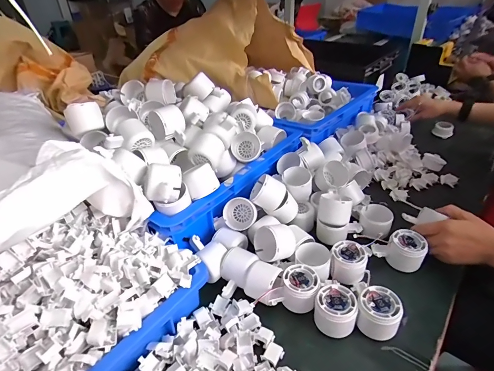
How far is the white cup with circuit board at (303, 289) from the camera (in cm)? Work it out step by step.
Endpoints: (301, 264), (301, 313)
Actual size ≈ 7.7 cm
Size in the image = 313 - 264 = 49 px
Focal length ≈ 320 px
Distance = focal length × actual size / size in the image = 320 × 7.7 / 49 = 50.3 cm
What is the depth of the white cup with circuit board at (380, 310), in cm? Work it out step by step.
Endpoints: (379, 285), (379, 341)
Actual size ≈ 7.9 cm
Size in the image = 341 - 285 = 56 px
Distance = focal length × actual size / size in the image = 320 × 7.9 / 56 = 45.1 cm
